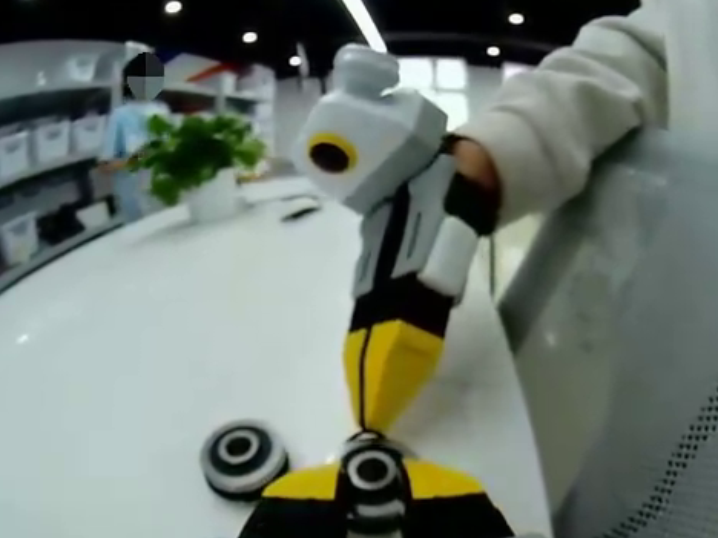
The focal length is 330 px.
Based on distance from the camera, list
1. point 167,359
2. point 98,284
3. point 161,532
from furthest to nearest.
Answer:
point 98,284 → point 167,359 → point 161,532

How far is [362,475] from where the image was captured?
0.358 ft

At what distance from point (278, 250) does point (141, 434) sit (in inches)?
13.55

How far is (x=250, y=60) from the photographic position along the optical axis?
3798 millimetres

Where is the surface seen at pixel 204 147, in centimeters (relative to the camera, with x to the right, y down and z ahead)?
(-36.0, -29.6, 67.4)

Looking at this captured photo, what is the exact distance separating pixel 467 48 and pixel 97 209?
5122mm

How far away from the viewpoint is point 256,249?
487 millimetres

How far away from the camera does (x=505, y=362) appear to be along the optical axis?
0.657 feet

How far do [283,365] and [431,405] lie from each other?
0.338 ft

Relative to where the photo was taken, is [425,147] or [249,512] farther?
[425,147]

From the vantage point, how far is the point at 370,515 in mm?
96

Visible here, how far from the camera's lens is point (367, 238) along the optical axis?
198 mm

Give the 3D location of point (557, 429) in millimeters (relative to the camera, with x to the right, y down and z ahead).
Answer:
(140, 108, 176)

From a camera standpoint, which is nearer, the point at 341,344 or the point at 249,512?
the point at 249,512

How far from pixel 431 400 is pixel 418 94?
172 mm

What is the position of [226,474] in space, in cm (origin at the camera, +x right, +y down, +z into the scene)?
(-5.7, 8.4, 10.9)

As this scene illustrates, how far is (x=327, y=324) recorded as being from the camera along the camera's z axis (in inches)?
10.25

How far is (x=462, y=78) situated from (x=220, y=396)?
538.3 cm

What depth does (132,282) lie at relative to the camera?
15.97 inches

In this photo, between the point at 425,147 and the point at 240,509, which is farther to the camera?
the point at 425,147

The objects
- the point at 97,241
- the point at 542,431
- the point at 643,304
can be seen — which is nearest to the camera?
the point at 643,304

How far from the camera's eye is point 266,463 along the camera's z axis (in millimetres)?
116

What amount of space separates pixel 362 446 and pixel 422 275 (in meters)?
0.08
